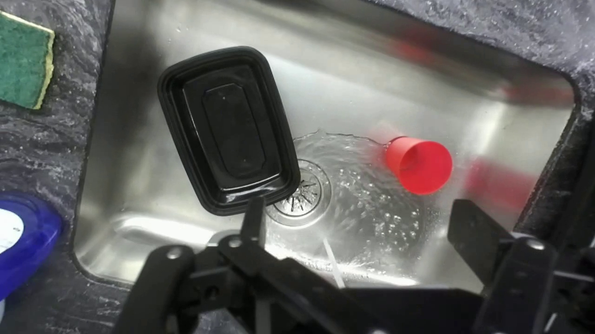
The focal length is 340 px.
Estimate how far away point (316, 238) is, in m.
0.575
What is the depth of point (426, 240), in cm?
59.7
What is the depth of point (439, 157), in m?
0.463
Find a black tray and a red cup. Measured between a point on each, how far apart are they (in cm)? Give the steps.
Black tray: at (220, 99), depth ~ 48.6 cm
Red cup: at (418, 158), depth ~ 46.6 cm
Difference across the image ~ 28.9 cm
Depth difference = 48.6 - 46.6 = 2.0 cm
Straight-line distance = sqrt(difference across the image**2 + depth difference**2) = sqrt(28.9**2 + 2.0**2) = 29.0 cm
